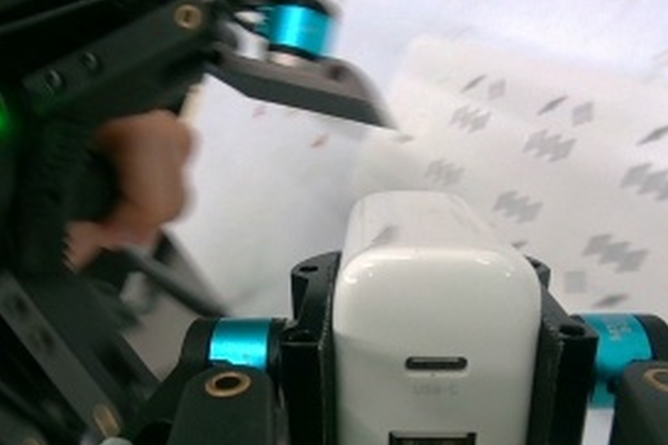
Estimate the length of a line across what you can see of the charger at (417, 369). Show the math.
True size ≈ 2.9 cm
Opposite edges: (338, 369), (532, 369)
Size in pixels = 532 − 338 = 194 px
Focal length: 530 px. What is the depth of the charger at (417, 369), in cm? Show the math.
Depth = focal length × true size ÷ size in pixels = 530 × 2.9 ÷ 194 = 7.9 cm
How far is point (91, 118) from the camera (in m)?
0.137
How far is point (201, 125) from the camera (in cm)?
49.6
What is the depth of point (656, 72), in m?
0.198
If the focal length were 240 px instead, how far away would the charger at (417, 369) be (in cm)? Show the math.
Depth = focal length × true size ÷ size in pixels = 240 × 2.9 ÷ 194 = 3.6 cm
